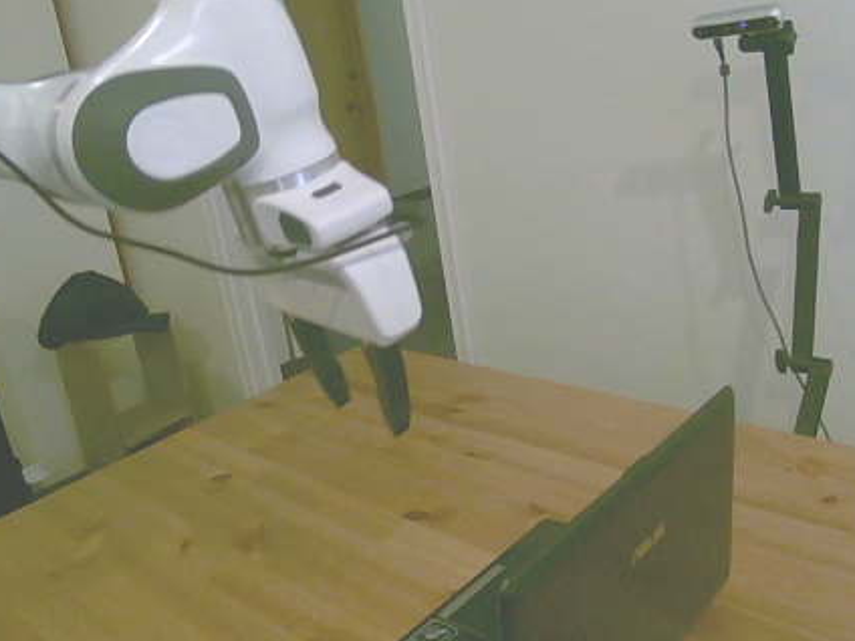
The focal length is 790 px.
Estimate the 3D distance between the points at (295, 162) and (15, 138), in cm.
18.2
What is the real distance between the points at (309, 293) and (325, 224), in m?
0.100
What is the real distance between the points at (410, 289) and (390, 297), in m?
0.018
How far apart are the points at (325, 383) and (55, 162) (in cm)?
28.0
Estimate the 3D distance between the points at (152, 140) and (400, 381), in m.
0.256
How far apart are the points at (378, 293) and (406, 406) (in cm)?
13.0
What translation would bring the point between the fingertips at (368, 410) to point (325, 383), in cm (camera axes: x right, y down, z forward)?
-3.9, -1.9, 1.6
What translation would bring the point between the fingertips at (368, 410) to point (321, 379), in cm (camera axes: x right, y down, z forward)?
-4.2, -2.3, 1.6
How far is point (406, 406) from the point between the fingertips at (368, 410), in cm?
5.2
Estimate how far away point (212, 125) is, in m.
0.484
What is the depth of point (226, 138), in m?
0.491
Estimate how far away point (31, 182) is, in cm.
53.7
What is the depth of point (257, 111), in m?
0.513
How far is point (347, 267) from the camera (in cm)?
52.3
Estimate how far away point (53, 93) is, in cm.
51.1
